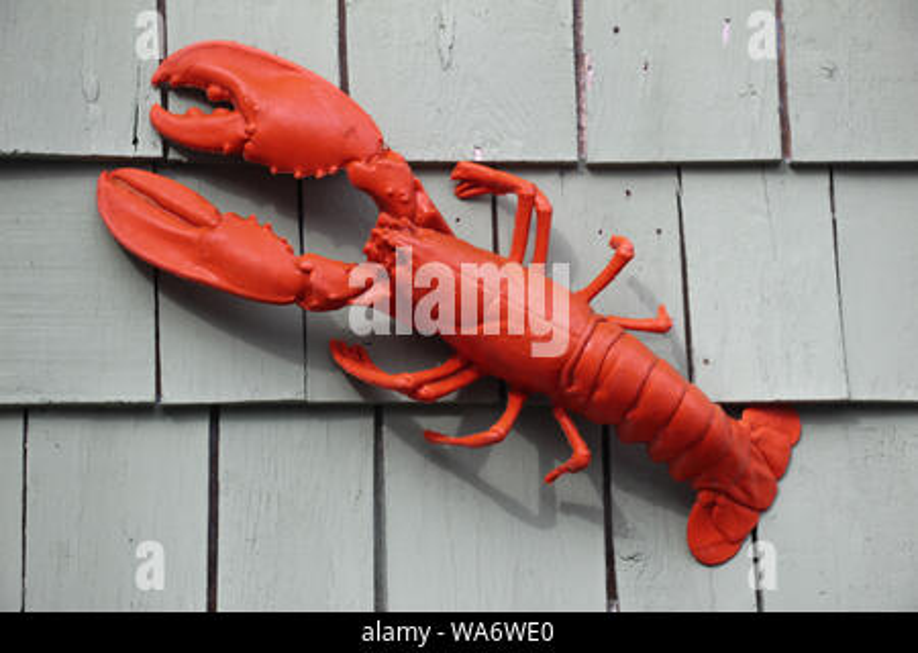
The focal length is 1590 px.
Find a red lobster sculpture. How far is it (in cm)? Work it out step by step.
Position in the image: (411, 219)
Edge pixels: (154, 115), (772, 488)
Size in pixels = sqrt((772 - 154)**2 + (488 - 115)**2) = 722 px
Actual size ~ 38.0 cm
Distance from the camera = focal length * actual size / size in pixels = 1590 * 38.0 / 722 = 83.7 cm
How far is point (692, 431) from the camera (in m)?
0.841
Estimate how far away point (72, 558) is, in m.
0.842
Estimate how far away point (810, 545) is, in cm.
88.2
